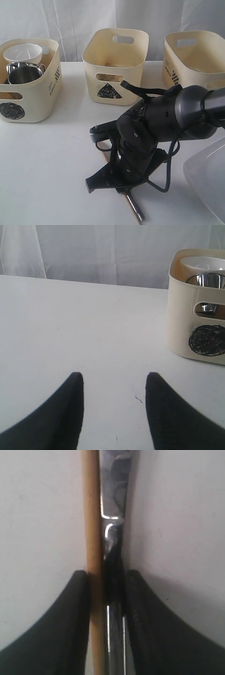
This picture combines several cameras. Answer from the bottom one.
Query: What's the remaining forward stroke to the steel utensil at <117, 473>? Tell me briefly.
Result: Roughly 0.6 centimetres ahead of the tips.
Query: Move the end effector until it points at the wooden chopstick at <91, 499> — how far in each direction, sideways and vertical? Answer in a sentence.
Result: Translate 0.4 centimetres left and 4.8 centimetres up.
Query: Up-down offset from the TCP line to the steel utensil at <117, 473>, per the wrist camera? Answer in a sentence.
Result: Move 5.9 centimetres up.
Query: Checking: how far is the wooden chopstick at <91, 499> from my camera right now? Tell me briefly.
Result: Approximately 10.8 centimetres.
